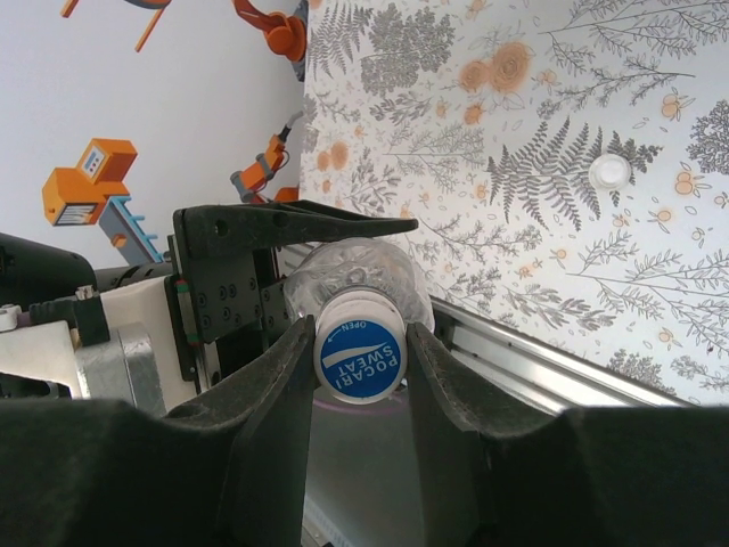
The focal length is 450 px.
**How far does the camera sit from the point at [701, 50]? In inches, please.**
In camera coordinates, the point at [701, 50] has a depth of 12.5 in.

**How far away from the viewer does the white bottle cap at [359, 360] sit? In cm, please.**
The white bottle cap at [359, 360] sits 13.6 cm from the camera.

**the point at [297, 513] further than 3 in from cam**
Yes

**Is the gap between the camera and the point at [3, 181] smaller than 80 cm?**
Yes

